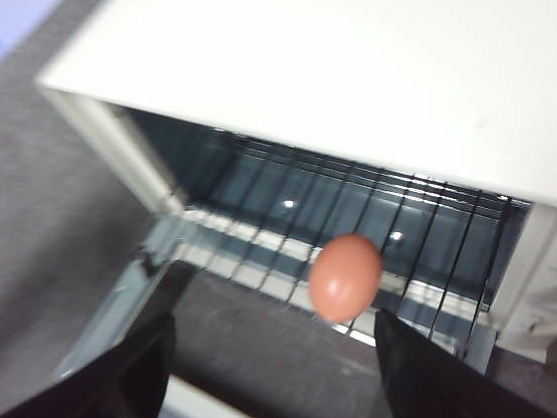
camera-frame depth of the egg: 282 millimeters.
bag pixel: No bag in view.
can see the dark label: No.
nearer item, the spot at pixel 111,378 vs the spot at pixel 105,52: The spot at pixel 111,378.
